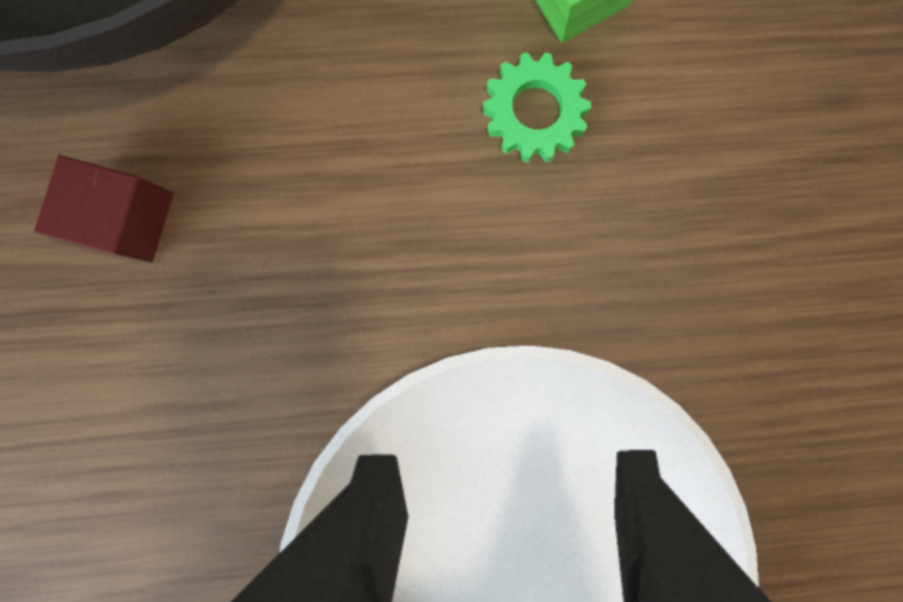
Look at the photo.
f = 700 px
Operator: How far do I need to slide sideways to line up with the gear?
Robot: It comes to 0.8 cm right.
Operator: How far forward along the gripper's axis does the bowl @ 521,487 sit relative to the gripper's fingertips?
Robot: Still 5.2 cm.
Operator: aim check on the bowl @ 521,487, tolerance 3 cm
Robot: no
Operator: find the forward offset of the gear from the fingertips along the tool axis
Robot: Close to 12.8 cm.
Operator: Please report the distance between the lens and the block @ 103,209.
Robot: Depth: 20.1 cm.
Operator: In order to align with the block @ 103,209, should the arm translate left or right?
Robot: Left.
Operator: To center the gripper on the spot at pixel 458,448, go left or right?
Robot: left
Operator: In this wrist-cam shot, is the spot at pixel 823,413 on the left or the right side of the fingers?
Robot: Right, I think.
